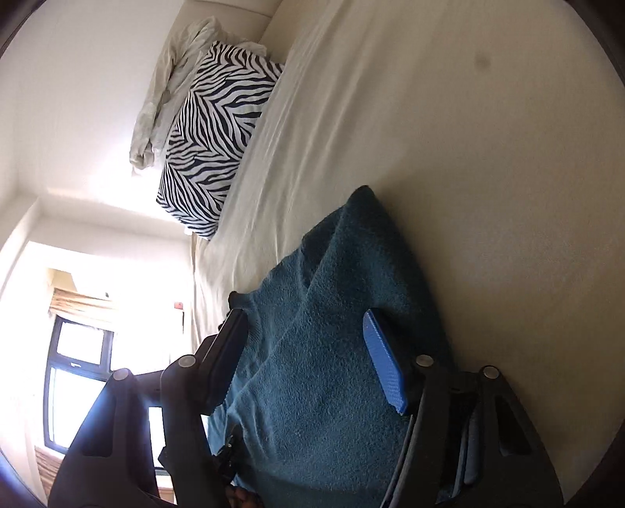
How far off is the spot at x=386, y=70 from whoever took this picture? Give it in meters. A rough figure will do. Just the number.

0.14

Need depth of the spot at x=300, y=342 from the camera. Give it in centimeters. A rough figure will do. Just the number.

18

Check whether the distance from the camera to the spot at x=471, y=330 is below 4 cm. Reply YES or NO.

NO

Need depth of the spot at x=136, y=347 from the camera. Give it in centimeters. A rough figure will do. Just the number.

213

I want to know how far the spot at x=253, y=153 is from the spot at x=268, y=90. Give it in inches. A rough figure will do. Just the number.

6

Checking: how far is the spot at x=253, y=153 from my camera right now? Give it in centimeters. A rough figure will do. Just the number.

45

